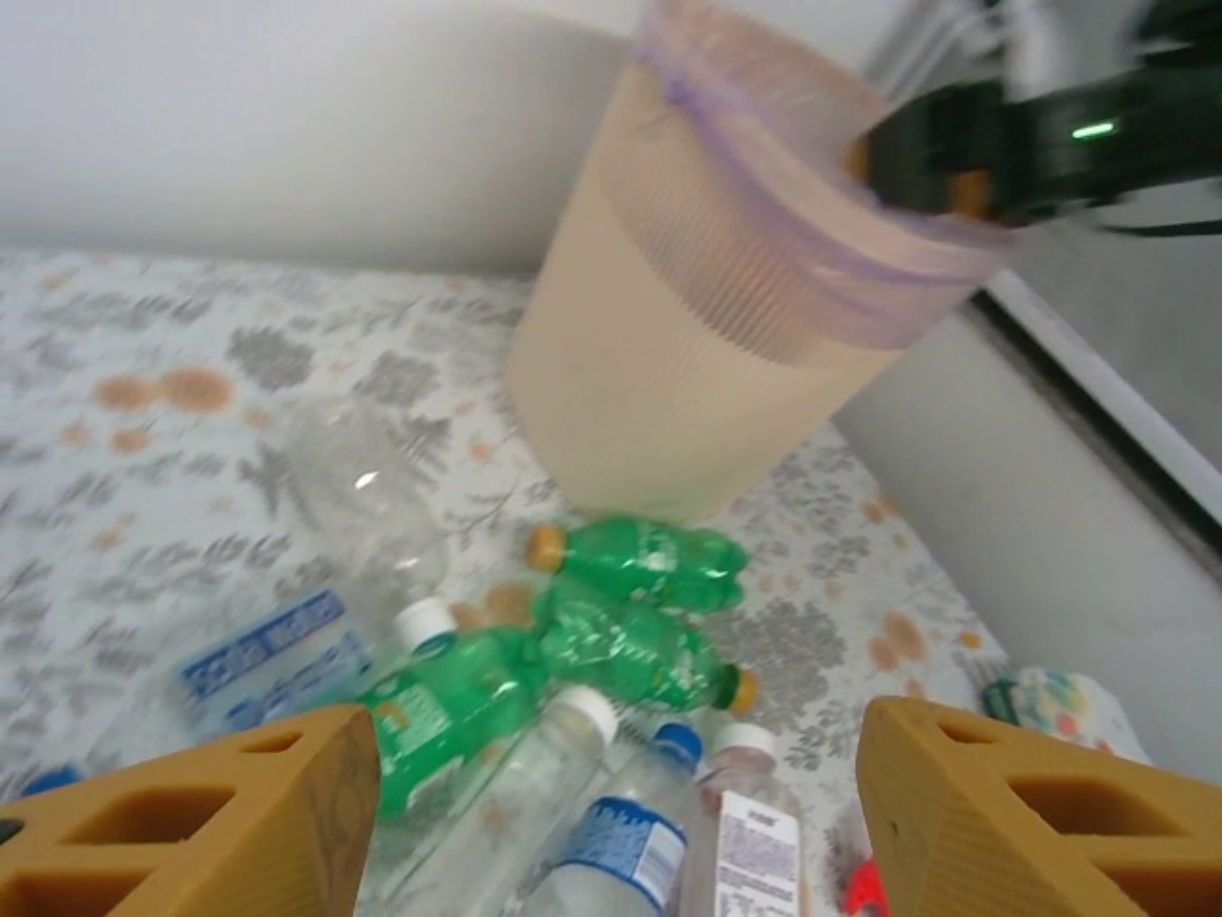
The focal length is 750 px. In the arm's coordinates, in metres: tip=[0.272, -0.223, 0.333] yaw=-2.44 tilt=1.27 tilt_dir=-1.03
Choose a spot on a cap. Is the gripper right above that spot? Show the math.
Cap: pixel (583, 698)
Going straight down, the gripper lands: below the picture
Gap right in the picture ≈ 0.113 m
Gap up in the picture ≈ 0.161 m
Picture right, in the arm's axes = (cos(yaw), sin(yaw)) = (cos(-2.44), sin(-2.44)) = (-0.764, -0.645)
Picture up, in the arm's axes = (-sin(yaw), cos(yaw)) = (0.645, -0.764)
Move = gap right · picture right + gap up · picture up = 0.113 · (-0.764, -0.645) + 0.161 · (0.645, -0.764) = (0.018, -0.196) m
Target = tip + move = (0.272, -0.223) + (0.018, -0.196) = (0.290, -0.419) m
Length of the move = √(0.018² + (-0.196)²) = 0.197 m
Lined up (within 0.02 m)? 0.197 ≥ 0.02, so no
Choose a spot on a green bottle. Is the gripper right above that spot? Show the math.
Green bottle: pixel (642, 562)
Going straight down, the gripper lands: below the picture
Gap right in the picture ≈ 0.150 m
Gap up in the picture ≈ 0.262 m
Picture right, in the arm's axes = (cos(yaw), sin(yaw)) = (cos(-2.44), sin(-2.44)) = (-0.764, -0.645)
Picture up, in the arm's axes = (-sin(yaw), cos(yaw)) = (0.645, -0.764)
Move = gap right · picture right + gap up · picture up = 0.150 · (-0.764, -0.645) + 0.262 · (0.645, -0.764) = (0.054, -0.297) m
Target = tip + move = (0.272, -0.223) + (0.054, -0.297) = (0.326, -0.520) m
Length of the move = √(0.054² + (-0.297)²) = 0.302 m
Lined up (within 0.02 m)? 0.302 ≥ 0.02, so no
